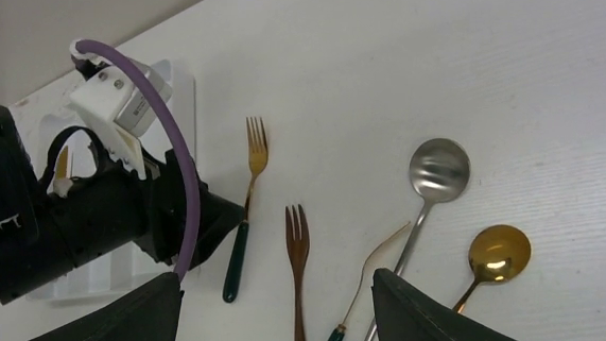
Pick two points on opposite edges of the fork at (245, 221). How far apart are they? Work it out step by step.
Physical span ≈ 19.3 cm
Endpoints: (235, 299), (260, 117)
Span in pixels = √((260 - 235)² + (299 - 117)²) = 184 px
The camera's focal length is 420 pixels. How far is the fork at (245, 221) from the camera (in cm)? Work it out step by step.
Depth = focal length × physical span / span in pixels = 420 × 19.3 / 184 = 44.1 cm
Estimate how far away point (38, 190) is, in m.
0.262
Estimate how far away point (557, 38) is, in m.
0.321
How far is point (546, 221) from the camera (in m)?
0.307
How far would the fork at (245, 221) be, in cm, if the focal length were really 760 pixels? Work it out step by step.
Depth = focal length × physical span / span in pixels = 760 × 19.3 / 184 = 79.7 cm
